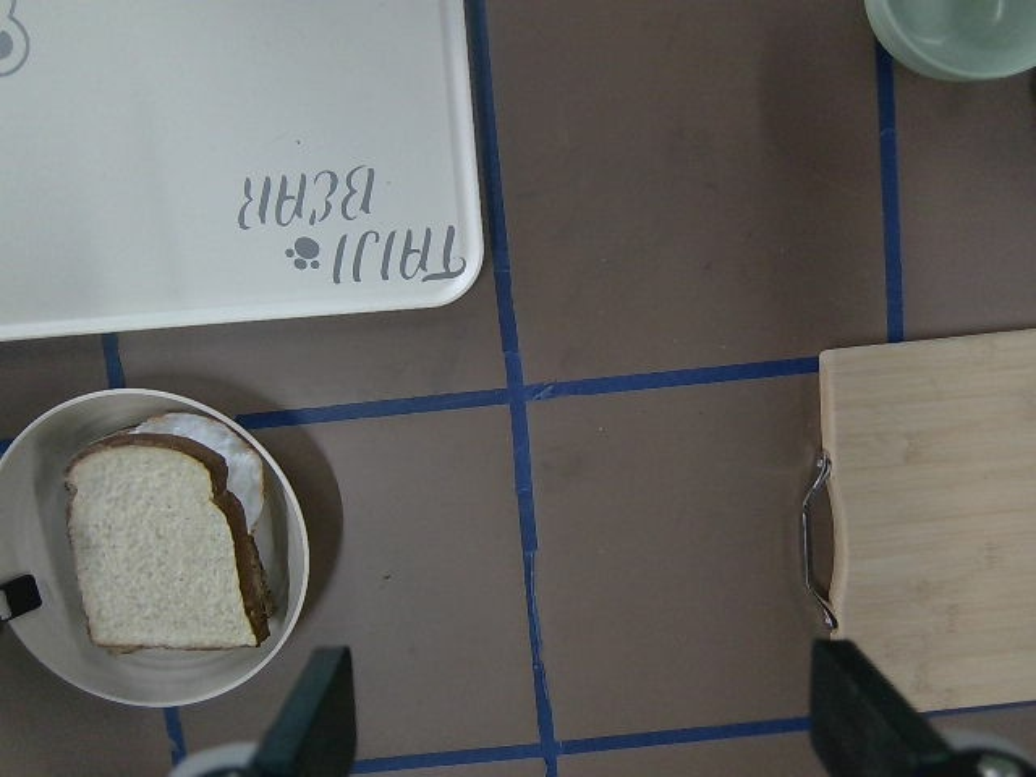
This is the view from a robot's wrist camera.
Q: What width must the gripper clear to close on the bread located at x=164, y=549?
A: 106 millimetres
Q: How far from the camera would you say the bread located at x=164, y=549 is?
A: 438 millimetres
